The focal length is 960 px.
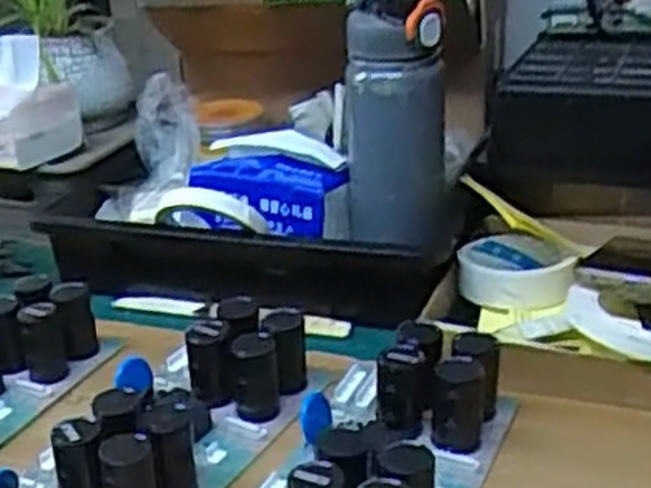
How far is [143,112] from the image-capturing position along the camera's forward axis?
941 millimetres

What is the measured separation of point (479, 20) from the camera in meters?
0.963

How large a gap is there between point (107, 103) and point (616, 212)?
1.759 feet

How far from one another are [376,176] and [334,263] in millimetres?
95

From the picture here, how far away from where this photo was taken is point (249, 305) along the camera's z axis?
68.0 cm

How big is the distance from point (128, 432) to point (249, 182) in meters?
0.339

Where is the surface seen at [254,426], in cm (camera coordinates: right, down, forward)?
(-4.6, 11.8, 61.9)

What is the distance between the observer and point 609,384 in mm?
630

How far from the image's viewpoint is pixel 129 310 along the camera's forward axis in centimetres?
82.2

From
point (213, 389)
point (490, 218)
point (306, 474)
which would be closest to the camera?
point (306, 474)

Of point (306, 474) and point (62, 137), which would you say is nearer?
point (306, 474)

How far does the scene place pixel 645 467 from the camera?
582mm

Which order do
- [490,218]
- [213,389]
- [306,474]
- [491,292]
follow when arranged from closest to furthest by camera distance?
[306,474] < [213,389] < [491,292] < [490,218]

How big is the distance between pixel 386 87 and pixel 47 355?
32.9 centimetres

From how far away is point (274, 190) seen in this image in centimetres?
81.9

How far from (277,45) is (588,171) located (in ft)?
1.078

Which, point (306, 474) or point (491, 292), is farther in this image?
point (491, 292)

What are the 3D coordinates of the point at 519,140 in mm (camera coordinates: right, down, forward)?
(165, -88, 852)

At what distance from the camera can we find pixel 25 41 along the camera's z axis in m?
0.928

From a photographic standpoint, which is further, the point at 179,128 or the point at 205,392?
the point at 179,128

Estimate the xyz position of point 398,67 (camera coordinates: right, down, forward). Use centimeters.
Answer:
(5.4, -13.3, 74.9)

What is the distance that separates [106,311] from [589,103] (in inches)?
17.33

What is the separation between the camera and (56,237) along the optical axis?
2.699ft
